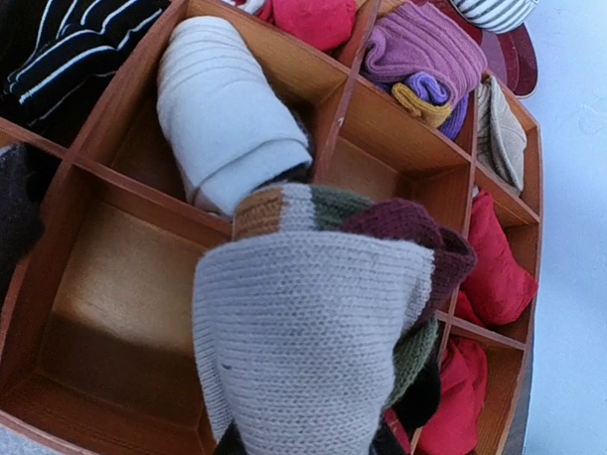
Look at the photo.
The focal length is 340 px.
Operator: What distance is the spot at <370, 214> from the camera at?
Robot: approximately 7.4 centimeters
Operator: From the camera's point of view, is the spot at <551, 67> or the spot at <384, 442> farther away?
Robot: the spot at <551, 67>
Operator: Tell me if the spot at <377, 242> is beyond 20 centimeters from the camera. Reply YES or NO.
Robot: NO
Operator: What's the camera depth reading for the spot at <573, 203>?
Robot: approximately 28.5 centimeters
